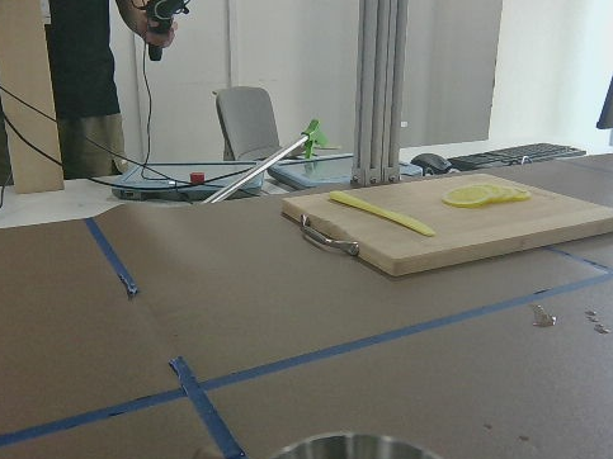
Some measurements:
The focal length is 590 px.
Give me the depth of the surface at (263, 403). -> 13.6 inches
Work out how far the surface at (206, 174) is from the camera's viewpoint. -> 48.4 inches
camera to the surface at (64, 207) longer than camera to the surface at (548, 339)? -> yes
